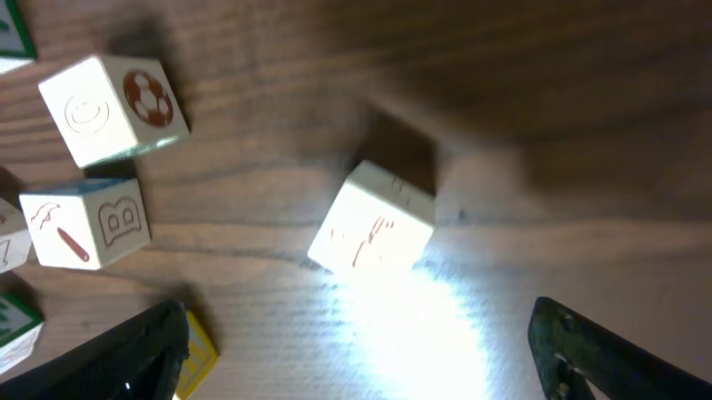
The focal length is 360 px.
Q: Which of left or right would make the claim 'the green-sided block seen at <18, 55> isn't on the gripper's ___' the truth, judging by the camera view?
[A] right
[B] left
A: [A]
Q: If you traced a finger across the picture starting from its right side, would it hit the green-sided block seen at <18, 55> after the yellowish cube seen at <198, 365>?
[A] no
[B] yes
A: [B]
